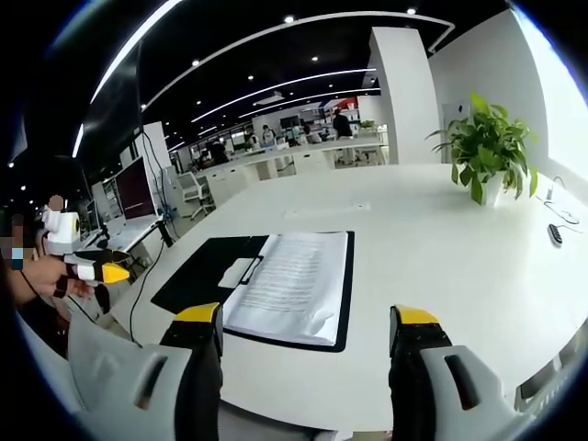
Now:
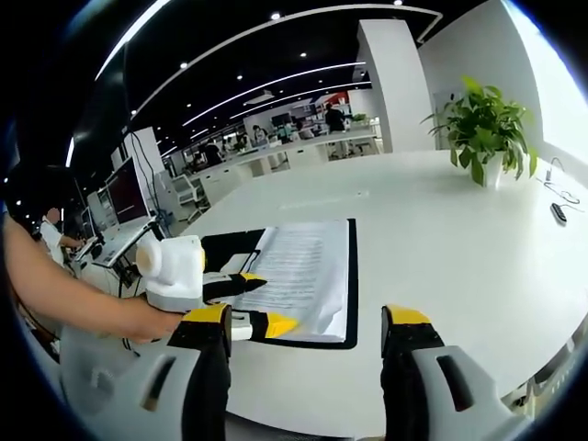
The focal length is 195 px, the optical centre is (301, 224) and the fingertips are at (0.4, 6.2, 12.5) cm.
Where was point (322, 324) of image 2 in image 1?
[314, 328]
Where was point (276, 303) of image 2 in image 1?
[274, 306]
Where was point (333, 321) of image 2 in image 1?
[324, 325]
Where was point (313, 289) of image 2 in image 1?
[310, 295]
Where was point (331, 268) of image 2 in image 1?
[327, 277]
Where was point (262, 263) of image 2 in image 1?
[264, 268]
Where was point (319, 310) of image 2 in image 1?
[313, 314]
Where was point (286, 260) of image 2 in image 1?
[286, 267]
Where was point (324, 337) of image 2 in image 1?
[316, 340]
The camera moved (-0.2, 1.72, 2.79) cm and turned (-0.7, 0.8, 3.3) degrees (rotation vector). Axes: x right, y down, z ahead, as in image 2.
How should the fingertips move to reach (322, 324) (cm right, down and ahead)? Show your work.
In image 1: (314, 328)
Lens distortion: small
Corrected for the turn = (314, 328) rotated by (0.7, -0.8, -3.3) degrees = (317, 324)
Disparity in x = 317 - 322 = -5 px, too small to triangulate
Depth by eye ≈ 22.3 cm
Right of the camera ≈ 2.6 cm
Down from the camera ≈ 12.6 cm
Offset = (right, down, depth) - fingertips = (2.6, 12.6, 22.3) - (0.4, 6.2, 12.5) = (2.2, 6.4, 9.8) cm
Is that point where the fingertips would close? no
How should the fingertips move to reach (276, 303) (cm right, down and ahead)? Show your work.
In image 1: (274, 306)
Lens distortion: small
Corrected for the turn = (274, 306) rotated by (0.7, -0.8, -3.3) degrees = (276, 305)
Disparity in y = 305 - 303 = 2 px, too small to triangulate
Depth by eye ≈ 27.8 cm
Right of the camera ≈ -3.9 cm
Down from the camera ≈ 12.1 cm
Offset = (right, down, depth) - fingertips = (-3.9, 12.1, 27.8) - (0.4, 6.2, 12.5) = (-4.3, 5.9, 15.3) cm
Is that point where the fingertips would close? no
